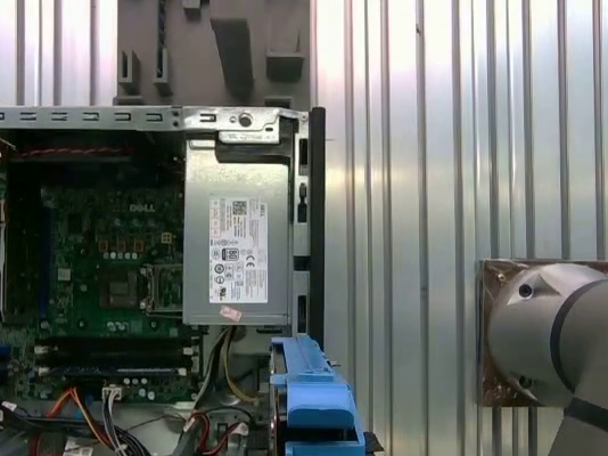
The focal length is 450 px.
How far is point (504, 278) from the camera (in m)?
0.483
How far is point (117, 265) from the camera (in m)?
0.469
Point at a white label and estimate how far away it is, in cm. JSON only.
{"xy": [238, 219], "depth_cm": 33.1}
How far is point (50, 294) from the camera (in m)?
0.467
